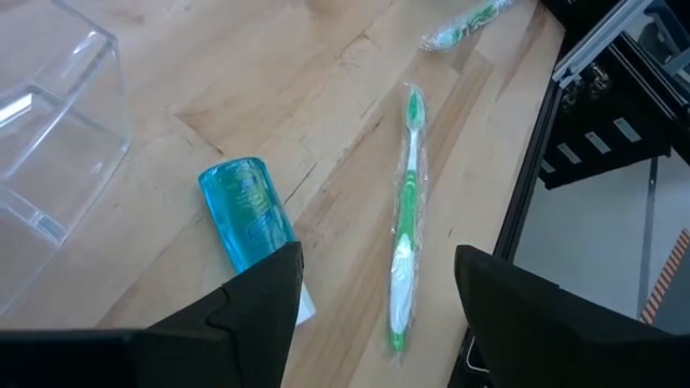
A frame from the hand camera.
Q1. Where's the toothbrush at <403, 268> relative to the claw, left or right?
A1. Right

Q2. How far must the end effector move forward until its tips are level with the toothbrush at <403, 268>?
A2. 0.094m

